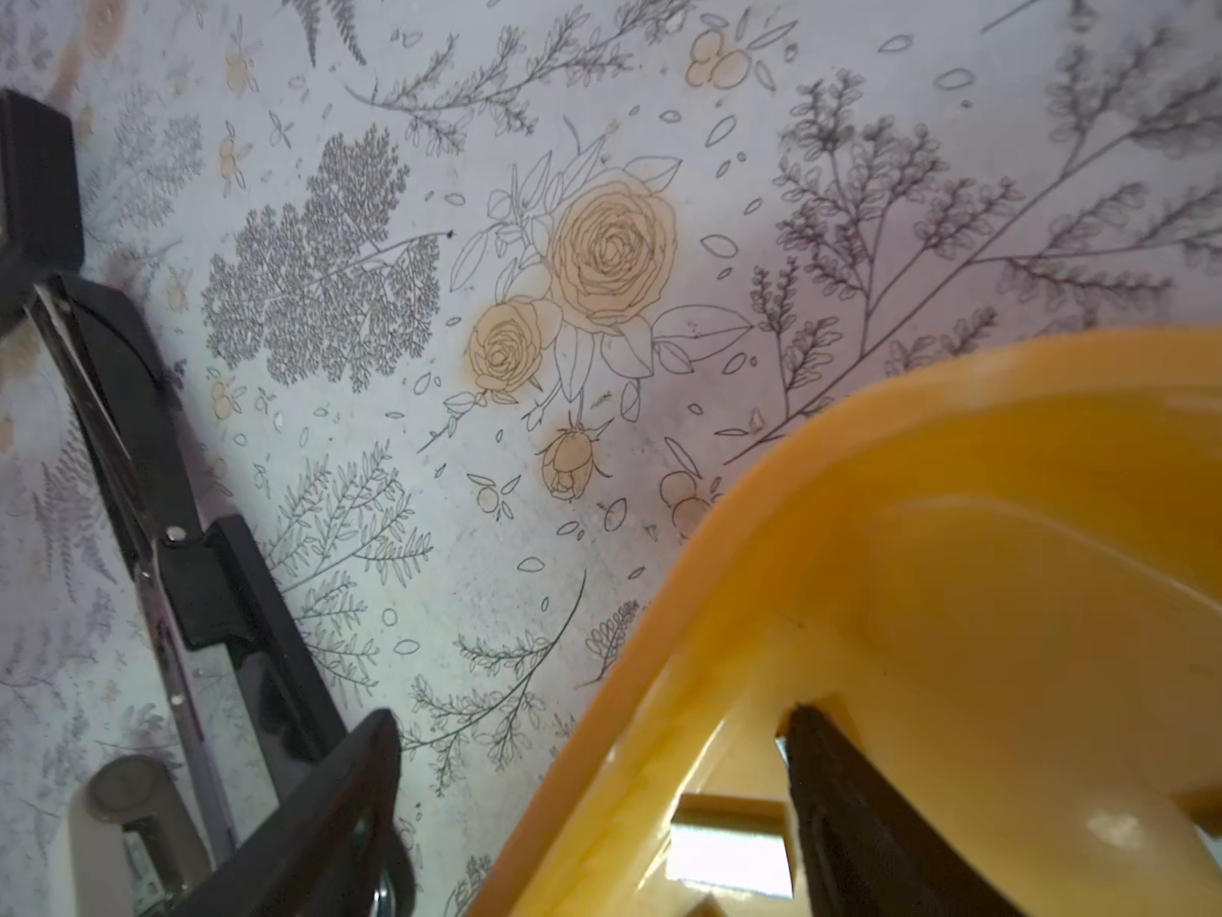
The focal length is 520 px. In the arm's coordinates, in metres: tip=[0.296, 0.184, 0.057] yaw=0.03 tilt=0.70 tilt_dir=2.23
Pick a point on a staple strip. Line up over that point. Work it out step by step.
Staple strip: at (729, 850)
Spot straight below the gripper: (663, 663)
Error right in the picture: about 0.018 m
Error up in the picture: about -0.035 m
Picture right, in the arm's axes = (cos(yaw), sin(yaw)) = (cos(0.03), sin(0.03)) = (1.000, 0.030)
Picture up, in the arm's axes = (-sin(yaw), cos(yaw)) = (-0.030, 1.000)
Move = error right * picture right + error up * picture up = 0.018 * (1.000, 0.030) + (-0.035) * (-0.030, 1.000) = (0.019, -0.034) m
New position = tip + move = (0.296, 0.184) + (0.019, -0.034) = (0.315, 0.150) m
Length of the move = sqrt(0.019^2 + (-0.034)^2) = 0.039 m
Lined up to begin with (within 0.02 m)? 0.039 >= 0.02, so no
